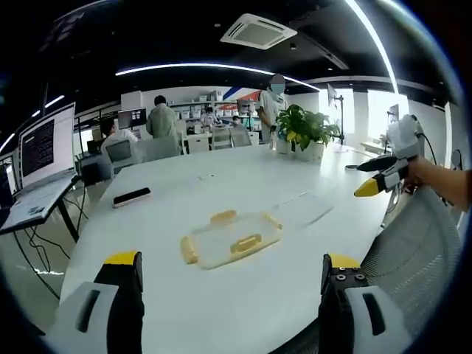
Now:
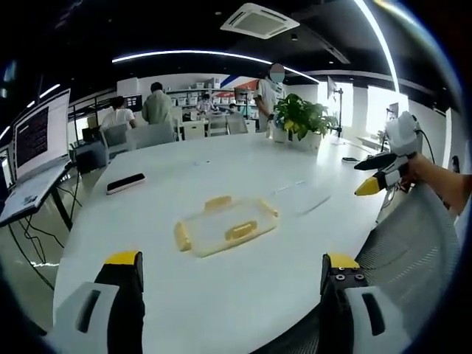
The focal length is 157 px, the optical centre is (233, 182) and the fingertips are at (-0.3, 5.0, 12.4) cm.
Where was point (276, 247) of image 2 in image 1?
[280, 259]
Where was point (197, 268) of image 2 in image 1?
[202, 280]
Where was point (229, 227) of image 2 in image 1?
[234, 241]
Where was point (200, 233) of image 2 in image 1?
[206, 247]
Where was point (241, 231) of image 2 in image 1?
[246, 245]
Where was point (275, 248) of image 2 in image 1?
[279, 260]
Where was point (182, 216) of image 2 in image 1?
[188, 230]
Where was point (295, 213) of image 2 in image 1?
[299, 225]
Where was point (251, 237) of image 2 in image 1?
[256, 250]
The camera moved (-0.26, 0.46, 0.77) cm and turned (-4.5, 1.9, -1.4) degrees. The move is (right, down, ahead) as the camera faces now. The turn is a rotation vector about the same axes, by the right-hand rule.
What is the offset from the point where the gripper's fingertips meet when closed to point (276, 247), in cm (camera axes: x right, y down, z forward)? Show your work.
Match in image 1: (280, 259)
Lens distortion: too large to triangulate
Depth by eye ≈ 24.2 cm
Right of the camera ≈ 7.3 cm
Down from the camera ≈ 10.9 cm
From the fingertips = (right, down, depth) - fingertips = (7.3, 10.9, 24.2) - (-0.3, 5.0, 12.4) = (7.6, 5.9, 11.8) cm
Between the fingers? no
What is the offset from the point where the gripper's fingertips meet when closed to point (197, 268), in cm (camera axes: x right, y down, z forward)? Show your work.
Match in image 1: (202, 280)
Lens distortion: too large to triangulate
Depth by eye ≈ 20.5 cm
Right of the camera ≈ -5.4 cm
Down from the camera ≈ 12.9 cm
From the fingertips = (right, down, depth) - fingertips = (-5.4, 12.9, 20.5) - (-0.3, 5.0, 12.4) = (-5.1, 7.9, 8.1) cm
Between the fingers? no
